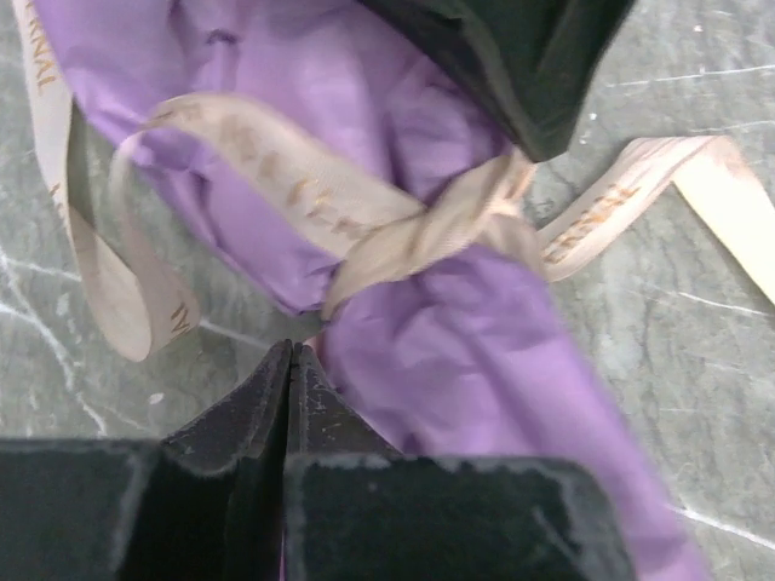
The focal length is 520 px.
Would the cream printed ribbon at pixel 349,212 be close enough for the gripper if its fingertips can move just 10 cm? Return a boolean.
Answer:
true
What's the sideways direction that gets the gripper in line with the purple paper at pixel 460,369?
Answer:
right
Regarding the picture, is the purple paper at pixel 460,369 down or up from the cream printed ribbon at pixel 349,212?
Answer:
down
